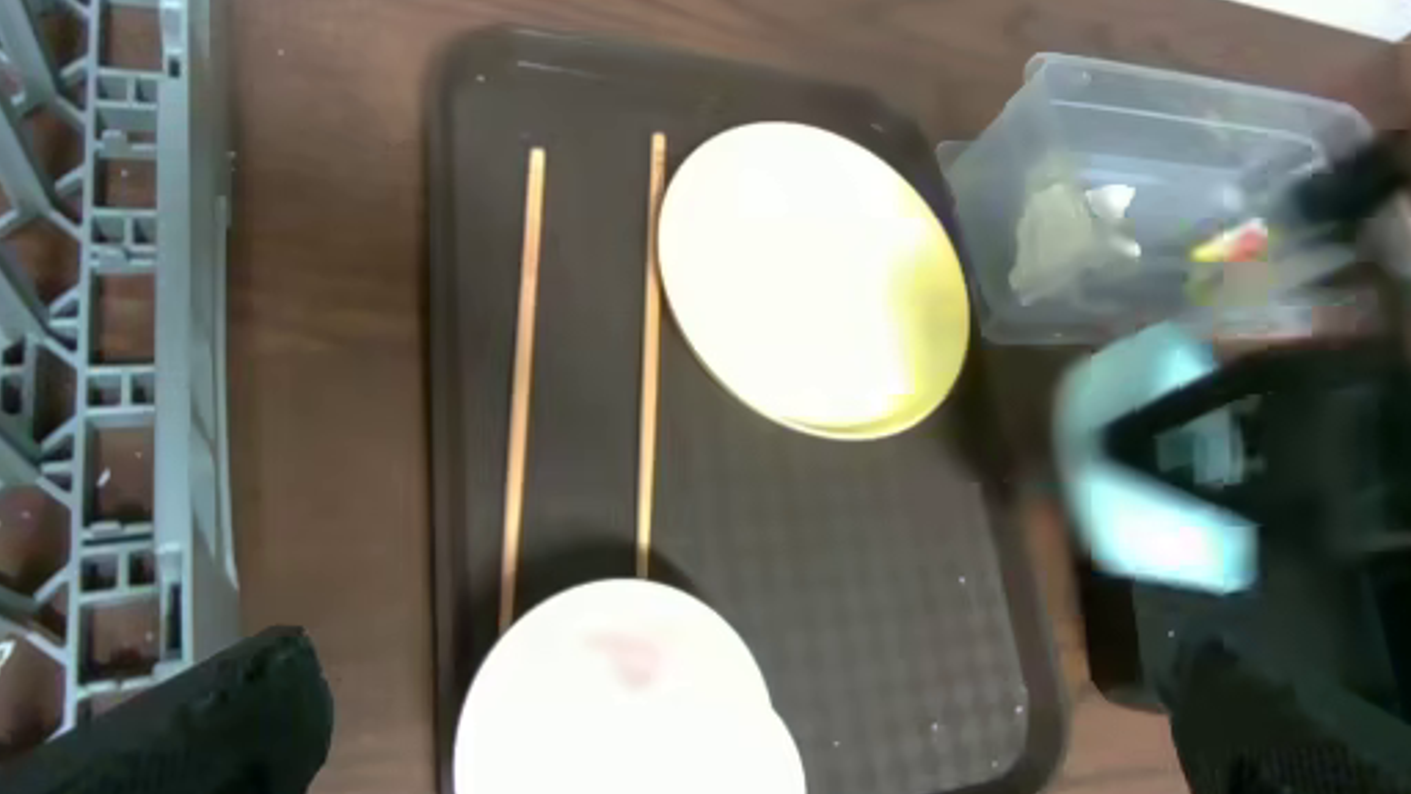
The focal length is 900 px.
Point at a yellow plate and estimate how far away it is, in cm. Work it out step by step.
Location: (808, 263)
Endpoints: (690, 158), (935, 404)
Span in the image = √((935 − 690)² + (404 − 158)²) = 347 px
Physical span ≈ 18.5 cm
Depth = focal length × physical span ÷ span in the image = 900 × 18.5 ÷ 347 = 48.0 cm
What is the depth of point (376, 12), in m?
0.446
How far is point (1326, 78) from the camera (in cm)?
83.0
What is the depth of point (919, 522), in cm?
46.6
